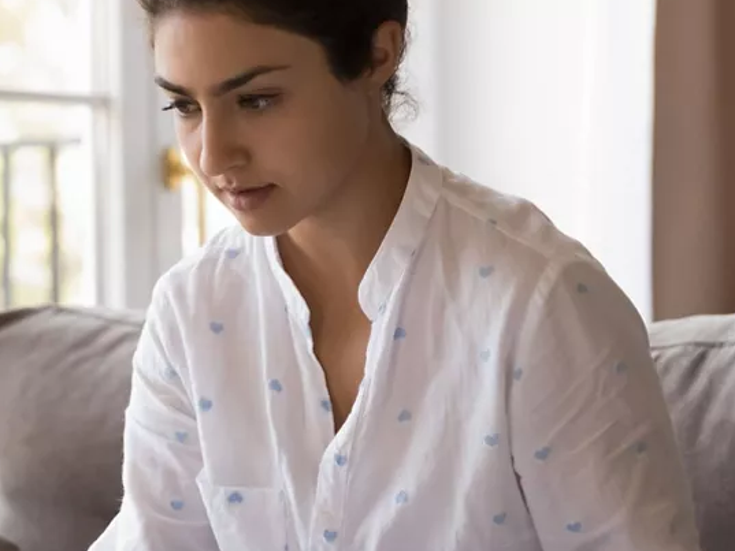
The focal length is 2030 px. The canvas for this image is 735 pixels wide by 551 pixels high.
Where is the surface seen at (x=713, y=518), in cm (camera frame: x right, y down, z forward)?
(30, 21, 180)

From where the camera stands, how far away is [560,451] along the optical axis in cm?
143

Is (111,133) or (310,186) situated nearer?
(310,186)

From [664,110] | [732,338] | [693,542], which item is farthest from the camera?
[664,110]

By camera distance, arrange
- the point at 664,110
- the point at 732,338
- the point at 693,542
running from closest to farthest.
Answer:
the point at 693,542, the point at 732,338, the point at 664,110

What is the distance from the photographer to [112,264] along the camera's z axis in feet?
9.95

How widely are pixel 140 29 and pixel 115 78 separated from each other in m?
0.09

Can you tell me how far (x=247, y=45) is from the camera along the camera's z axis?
145 centimetres

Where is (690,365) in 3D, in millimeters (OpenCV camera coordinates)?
(289, 81, 1877)

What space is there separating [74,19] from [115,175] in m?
0.24

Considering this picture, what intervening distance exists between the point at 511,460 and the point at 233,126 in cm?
31

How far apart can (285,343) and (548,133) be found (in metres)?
1.45

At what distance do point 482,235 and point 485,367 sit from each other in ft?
0.35

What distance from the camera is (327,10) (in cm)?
148

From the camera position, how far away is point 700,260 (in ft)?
8.74

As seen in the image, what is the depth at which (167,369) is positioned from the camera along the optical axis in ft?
5.39

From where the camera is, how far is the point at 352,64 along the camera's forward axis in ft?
4.91

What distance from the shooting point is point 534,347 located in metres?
1.44

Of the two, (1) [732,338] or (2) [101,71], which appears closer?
(1) [732,338]

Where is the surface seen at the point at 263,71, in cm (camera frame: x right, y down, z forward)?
(-7, -15, 145)

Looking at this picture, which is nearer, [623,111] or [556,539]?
[556,539]

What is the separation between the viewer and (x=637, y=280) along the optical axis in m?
2.68

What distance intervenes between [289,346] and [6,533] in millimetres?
788
